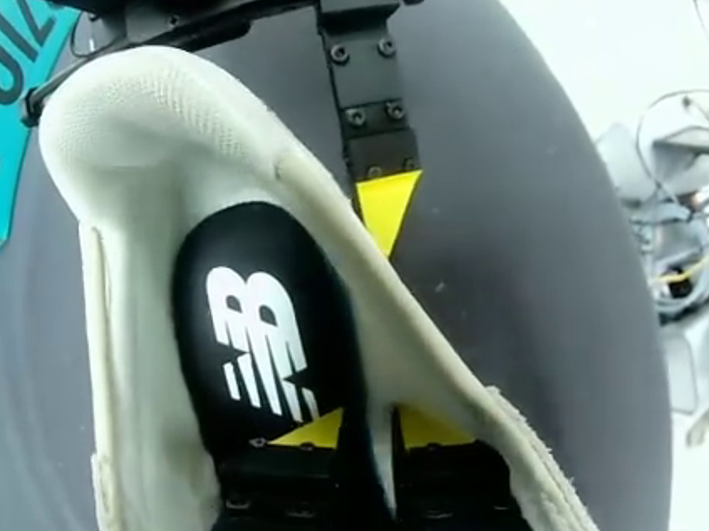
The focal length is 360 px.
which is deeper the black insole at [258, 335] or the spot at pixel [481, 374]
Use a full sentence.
Checking the black insole at [258, 335] against the spot at pixel [481, 374], the farther from the camera turns out to be the spot at pixel [481, 374].
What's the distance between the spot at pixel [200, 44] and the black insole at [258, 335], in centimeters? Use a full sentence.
Measured in 3D, the distance from the spot at pixel [200, 44] to the black insole at [258, 335] is 10.2 cm.
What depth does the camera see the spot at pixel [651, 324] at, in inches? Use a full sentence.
Seen from the camera, the spot at pixel [651, 324] lies at a depth of 5.5 in.
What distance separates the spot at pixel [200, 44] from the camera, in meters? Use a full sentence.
The spot at pixel [200, 44] is at a depth of 0.093 m.
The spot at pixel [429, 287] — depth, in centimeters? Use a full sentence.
From where the picture was taken, the spot at pixel [429, 287] is about 15.0 cm away.
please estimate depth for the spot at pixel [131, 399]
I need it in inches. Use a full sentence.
Looking through the camera, the spot at pixel [131, 399] is about 3.3 in away.
